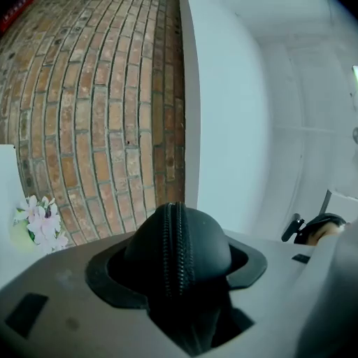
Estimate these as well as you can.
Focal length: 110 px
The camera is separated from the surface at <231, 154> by 54.8 centimetres.
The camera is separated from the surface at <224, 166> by 52.5 centimetres.
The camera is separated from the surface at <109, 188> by 36.2 centimetres.
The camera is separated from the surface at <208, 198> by 50.7 centimetres.
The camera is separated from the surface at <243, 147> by 62.2 centimetres.
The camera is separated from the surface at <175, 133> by 47.8 centimetres.
